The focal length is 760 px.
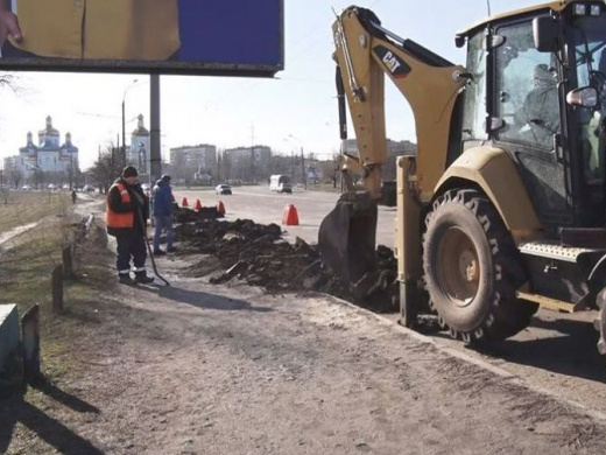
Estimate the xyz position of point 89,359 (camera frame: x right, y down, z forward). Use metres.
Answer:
(-2.01, 1.25, 7.26)

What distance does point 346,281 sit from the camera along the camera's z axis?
980 centimetres

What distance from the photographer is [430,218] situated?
753 cm

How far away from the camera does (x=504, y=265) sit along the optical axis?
21.2ft

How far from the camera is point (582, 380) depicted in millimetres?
6030

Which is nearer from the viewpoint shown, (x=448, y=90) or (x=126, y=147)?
(x=448, y=90)

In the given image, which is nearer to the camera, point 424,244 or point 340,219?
point 424,244

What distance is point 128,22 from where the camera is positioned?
6508mm

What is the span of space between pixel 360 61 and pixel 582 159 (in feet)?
12.6

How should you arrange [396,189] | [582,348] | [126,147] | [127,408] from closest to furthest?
[127,408] < [582,348] < [396,189] < [126,147]

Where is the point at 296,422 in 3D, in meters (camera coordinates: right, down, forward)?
(-0.04, 1.37, 5.33)

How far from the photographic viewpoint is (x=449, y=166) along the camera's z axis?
8193 millimetres

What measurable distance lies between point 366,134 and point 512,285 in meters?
3.57

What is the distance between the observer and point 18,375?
6.37 metres

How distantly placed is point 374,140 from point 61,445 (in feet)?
18.5

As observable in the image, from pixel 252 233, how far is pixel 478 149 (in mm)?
10382

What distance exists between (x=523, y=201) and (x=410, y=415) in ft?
7.80

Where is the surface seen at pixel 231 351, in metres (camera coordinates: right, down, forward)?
(-0.70, 1.22, 7.48)

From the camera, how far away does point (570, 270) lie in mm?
5985

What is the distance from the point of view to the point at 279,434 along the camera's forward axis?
512cm

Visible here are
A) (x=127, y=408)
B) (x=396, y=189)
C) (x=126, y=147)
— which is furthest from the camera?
(x=126, y=147)

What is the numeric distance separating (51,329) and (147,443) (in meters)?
3.95
